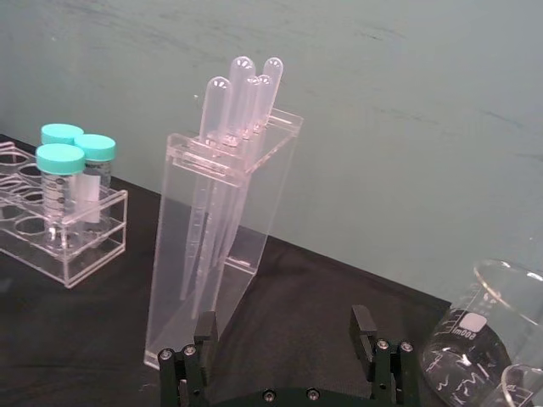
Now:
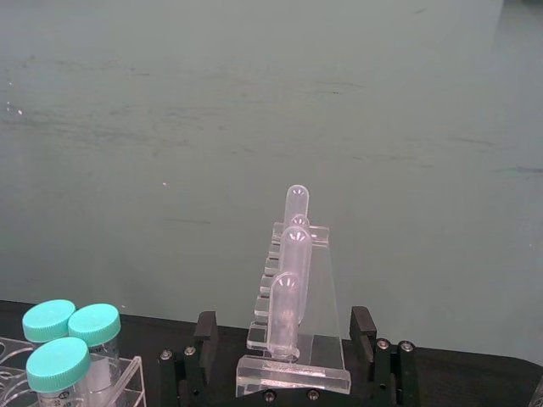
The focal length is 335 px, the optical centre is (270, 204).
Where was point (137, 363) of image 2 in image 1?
[123, 195]
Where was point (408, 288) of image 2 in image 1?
[398, 252]
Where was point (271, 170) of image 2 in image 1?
[296, 104]
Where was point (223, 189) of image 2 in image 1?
hidden
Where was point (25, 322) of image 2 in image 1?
[43, 130]
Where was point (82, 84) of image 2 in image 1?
out of view
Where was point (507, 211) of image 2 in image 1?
[516, 199]
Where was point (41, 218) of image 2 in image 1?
[83, 104]
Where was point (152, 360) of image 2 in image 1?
[140, 216]
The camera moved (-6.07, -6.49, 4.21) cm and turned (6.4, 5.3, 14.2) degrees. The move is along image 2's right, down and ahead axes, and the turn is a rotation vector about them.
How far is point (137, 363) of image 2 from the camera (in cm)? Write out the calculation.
In image 1: (123, 195)
Lens distortion: small
Without the rotation = (123, 195) rotated by (-6.4, -5.3, -14.2) degrees = (90, 275)
Parallax in y = 275 - 363 = -88 px
Pixels from centre = 275 - 204 = 71 px
Depth = (focal length * move down - pixels from centre * move ahead) / parallax = (335 * (-6.49) - 71 * 4.21) / (-88) = (-2174.15 - 298.91) / (-88) = -2473.06 / (-88) = 28.1 cm
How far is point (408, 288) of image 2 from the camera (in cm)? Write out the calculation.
In image 1: (398, 252)
Lens distortion: small
Without the rotation = (398, 252) rotated by (-6.4, -5.3, -14.2) degrees = (378, 259)
Parallax in x = 378 - 408 = -30 px
Pixels from centre = 378 - 270 = 108 px
Depth = (focal length * move right - pixels from centre * move ahead) / parallax = (335 * (-6.07) - 108 * 4.21) / (-30) = (-2033.45 - 454.68) / (-30) = -2488.13 / (-30) = 82.9 cm
